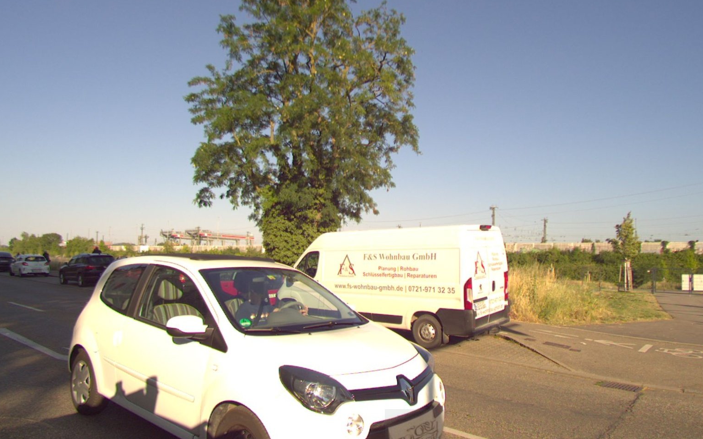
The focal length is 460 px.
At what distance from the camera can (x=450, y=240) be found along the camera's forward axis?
899cm

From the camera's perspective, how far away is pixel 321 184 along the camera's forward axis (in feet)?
69.2

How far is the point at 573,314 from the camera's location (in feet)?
44.4

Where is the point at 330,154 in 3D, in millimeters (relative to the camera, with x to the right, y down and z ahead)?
(-1004, -3012, 22165)

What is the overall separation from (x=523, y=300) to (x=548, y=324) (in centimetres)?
96

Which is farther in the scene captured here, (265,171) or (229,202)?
(265,171)

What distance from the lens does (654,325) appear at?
12.9 m

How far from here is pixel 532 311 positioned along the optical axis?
500 inches

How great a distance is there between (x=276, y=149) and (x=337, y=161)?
110 inches

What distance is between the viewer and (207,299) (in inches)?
186

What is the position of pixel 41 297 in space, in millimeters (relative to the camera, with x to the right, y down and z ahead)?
(-11315, 2777, 16389)

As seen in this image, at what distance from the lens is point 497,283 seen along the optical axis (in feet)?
31.6

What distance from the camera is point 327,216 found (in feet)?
69.0

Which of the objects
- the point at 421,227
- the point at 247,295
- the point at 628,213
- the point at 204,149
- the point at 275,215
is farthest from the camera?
the point at 628,213

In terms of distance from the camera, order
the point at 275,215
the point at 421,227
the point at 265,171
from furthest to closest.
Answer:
the point at 265,171, the point at 275,215, the point at 421,227

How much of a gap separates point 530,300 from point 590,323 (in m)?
1.63

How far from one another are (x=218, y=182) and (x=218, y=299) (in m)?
18.1

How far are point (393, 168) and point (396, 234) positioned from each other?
51.7 ft

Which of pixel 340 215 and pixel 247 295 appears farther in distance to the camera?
pixel 340 215

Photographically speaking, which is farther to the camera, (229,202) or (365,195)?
(229,202)

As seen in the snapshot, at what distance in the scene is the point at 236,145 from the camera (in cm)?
2409

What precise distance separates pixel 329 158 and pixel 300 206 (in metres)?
2.65

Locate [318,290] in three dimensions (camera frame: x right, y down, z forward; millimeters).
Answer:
(-284, 586, 3873)
